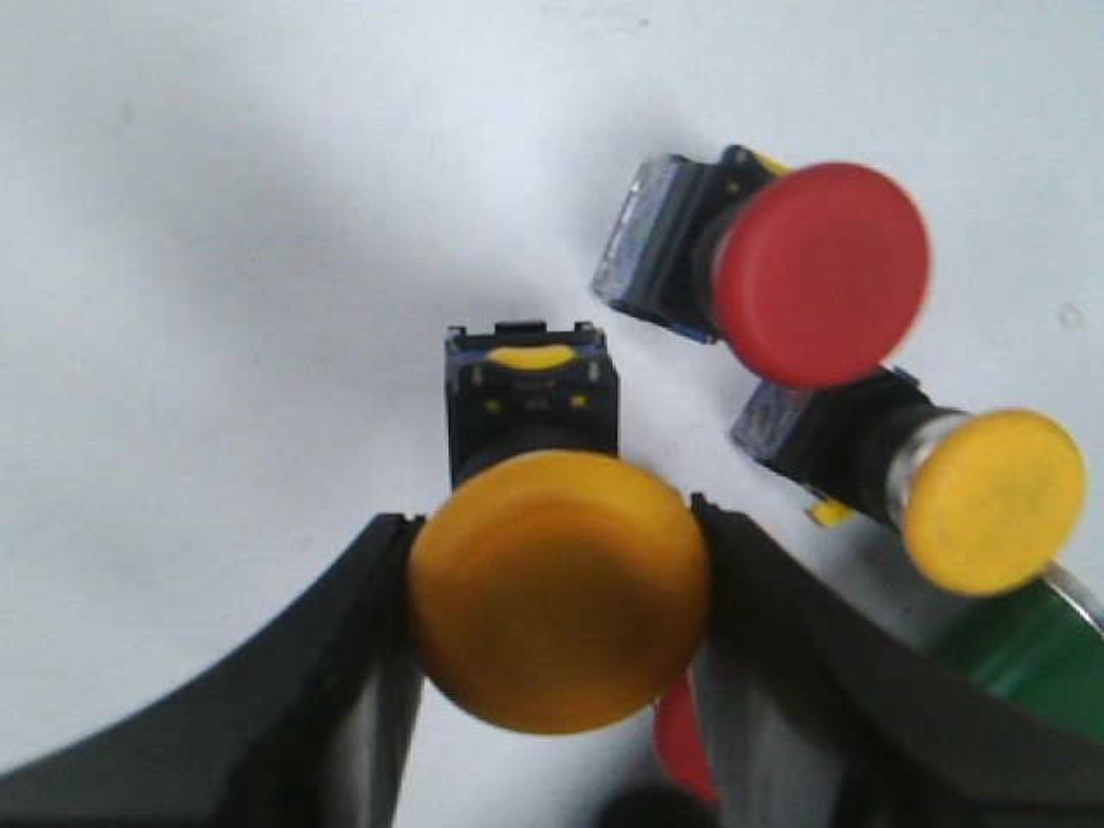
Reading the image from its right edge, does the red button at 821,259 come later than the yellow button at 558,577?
no
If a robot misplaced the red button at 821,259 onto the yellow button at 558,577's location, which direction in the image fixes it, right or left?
right
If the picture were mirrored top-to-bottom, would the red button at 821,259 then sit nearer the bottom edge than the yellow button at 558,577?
yes
